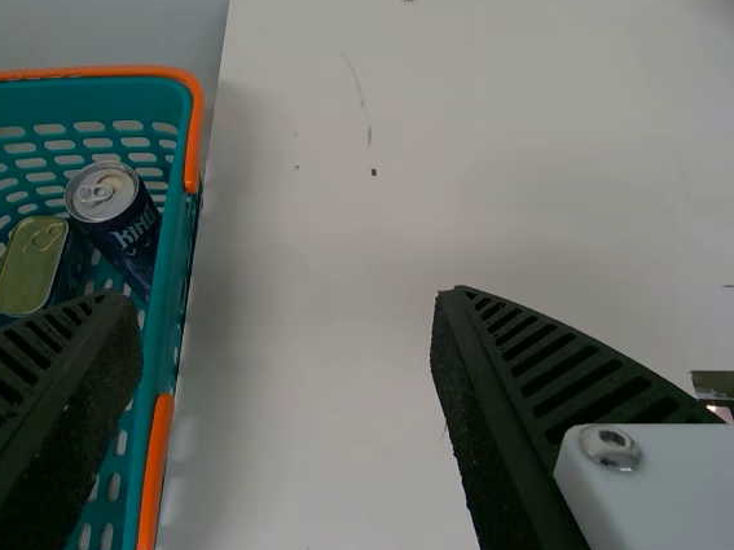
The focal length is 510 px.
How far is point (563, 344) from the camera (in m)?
0.095
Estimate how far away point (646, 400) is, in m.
0.078
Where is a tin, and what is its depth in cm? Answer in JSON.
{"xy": [42, 264], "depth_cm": 46.3}
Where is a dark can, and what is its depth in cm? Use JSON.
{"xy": [108, 199], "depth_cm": 36.4}
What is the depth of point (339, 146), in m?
0.395
